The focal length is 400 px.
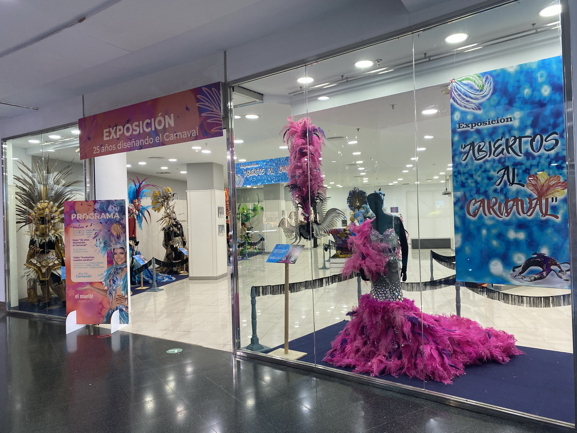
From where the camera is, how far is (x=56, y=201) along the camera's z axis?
6.52 metres

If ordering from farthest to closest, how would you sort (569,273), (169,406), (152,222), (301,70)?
1. (152,222)
2. (301,70)
3. (169,406)
4. (569,273)

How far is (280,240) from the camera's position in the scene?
13.8 ft

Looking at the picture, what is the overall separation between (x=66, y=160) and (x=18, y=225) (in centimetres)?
174

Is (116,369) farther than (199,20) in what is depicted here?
Yes

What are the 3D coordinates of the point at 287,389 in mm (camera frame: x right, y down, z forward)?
(-12, 1505, 3453)

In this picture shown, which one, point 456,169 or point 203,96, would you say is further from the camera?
point 203,96

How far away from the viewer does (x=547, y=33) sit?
2779 mm

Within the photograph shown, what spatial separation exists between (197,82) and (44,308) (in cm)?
477

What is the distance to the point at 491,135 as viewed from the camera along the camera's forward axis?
303 cm

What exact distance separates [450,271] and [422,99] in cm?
143

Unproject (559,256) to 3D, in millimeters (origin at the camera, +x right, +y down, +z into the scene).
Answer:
(1893, 282, 2779)

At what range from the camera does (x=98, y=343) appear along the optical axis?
5.14m

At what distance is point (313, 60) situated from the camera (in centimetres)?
383

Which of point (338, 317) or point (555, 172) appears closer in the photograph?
point (555, 172)

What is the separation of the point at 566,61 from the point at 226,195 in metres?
9.54

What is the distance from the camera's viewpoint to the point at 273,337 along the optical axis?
4398mm

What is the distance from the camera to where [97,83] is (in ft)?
18.1

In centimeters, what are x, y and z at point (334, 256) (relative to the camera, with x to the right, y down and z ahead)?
(46, 39, 391)

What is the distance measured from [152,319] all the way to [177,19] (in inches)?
180

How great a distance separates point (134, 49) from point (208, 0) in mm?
1317

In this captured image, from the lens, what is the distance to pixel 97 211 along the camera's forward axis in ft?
18.0

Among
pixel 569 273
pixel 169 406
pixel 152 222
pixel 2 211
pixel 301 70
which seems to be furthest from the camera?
pixel 152 222
